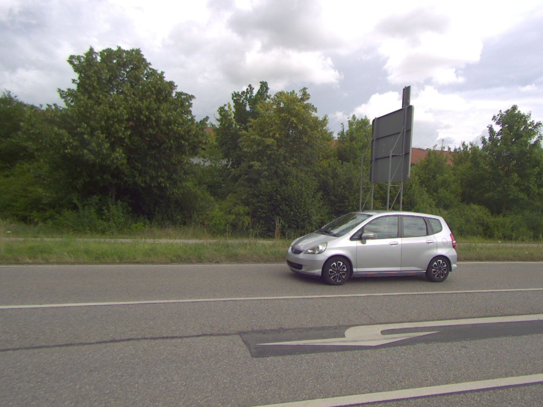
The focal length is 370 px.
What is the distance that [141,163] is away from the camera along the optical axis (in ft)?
56.2

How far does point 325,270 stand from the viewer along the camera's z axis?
27.2 ft

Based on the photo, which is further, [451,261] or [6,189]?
[6,189]

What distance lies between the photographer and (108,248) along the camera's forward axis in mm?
9423

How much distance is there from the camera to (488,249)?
40.2 ft

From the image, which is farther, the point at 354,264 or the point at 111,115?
the point at 111,115

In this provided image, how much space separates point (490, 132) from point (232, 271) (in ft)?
77.1

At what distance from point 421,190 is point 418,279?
16.5 m

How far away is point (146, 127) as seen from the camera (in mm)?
16131

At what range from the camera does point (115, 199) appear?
17218 millimetres

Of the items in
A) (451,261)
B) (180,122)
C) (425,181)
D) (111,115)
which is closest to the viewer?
(451,261)

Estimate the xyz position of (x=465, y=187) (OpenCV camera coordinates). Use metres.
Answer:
(15.01, -1.22, 28.17)

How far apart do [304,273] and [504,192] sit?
20.3 metres

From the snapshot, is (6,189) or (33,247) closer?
(33,247)

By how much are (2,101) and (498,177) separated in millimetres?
29845

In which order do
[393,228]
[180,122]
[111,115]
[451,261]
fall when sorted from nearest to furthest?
[451,261], [393,228], [111,115], [180,122]

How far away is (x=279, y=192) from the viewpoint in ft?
56.9

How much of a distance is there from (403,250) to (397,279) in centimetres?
60

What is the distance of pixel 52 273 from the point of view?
280 inches

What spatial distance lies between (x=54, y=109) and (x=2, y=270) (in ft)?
33.9

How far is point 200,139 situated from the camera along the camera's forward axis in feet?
59.9

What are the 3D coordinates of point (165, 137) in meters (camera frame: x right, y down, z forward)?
(-4.75, -2.83, 16.83)

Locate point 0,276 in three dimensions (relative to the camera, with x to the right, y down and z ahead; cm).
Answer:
(-480, 125, 670)
